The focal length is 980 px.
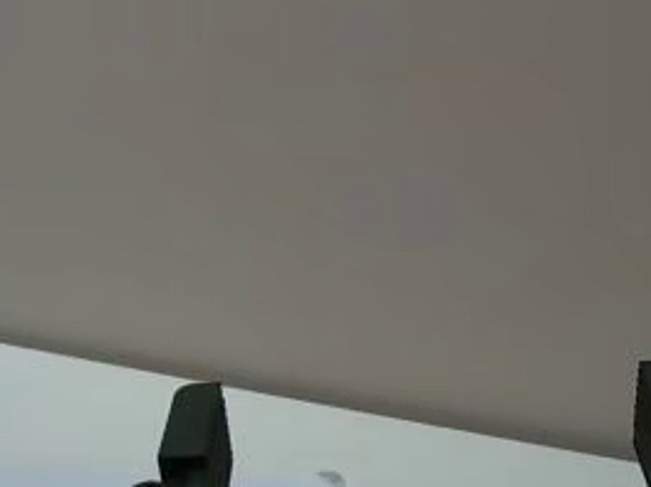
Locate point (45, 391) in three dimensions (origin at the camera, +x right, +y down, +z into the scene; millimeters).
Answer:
(-133, 70, 488)

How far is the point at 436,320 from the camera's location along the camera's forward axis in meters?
0.44

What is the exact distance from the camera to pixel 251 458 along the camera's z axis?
1.461ft

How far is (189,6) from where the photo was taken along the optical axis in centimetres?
40.2

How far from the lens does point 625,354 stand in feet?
1.37

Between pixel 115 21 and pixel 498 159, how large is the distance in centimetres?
17.4

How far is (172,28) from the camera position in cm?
41.1

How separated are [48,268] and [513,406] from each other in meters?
0.24

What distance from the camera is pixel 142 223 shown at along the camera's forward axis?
471 millimetres

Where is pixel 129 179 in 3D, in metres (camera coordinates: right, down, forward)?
(-0.090, -0.031, 0.460)

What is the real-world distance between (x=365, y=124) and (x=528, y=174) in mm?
70

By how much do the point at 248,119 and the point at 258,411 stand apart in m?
0.14

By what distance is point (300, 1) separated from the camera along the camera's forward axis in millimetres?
384

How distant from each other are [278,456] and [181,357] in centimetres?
8.7

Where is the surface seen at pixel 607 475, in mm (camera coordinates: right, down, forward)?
(122, 100, 423)

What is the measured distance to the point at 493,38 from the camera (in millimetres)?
364

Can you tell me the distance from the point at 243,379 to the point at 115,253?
89mm

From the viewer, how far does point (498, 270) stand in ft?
1.37
